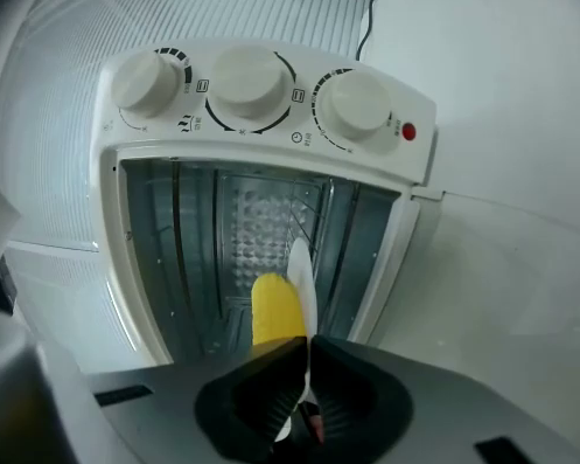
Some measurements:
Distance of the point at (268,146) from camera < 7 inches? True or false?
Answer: true
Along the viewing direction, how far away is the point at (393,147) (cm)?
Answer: I'd estimate 11.4 centimetres.
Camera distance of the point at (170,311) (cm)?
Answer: Close to 16.7 centimetres.
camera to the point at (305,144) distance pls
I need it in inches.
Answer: 4.3 inches or so.
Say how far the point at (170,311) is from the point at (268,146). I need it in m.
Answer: Close to 0.195 metres.
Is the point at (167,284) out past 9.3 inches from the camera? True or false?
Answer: false
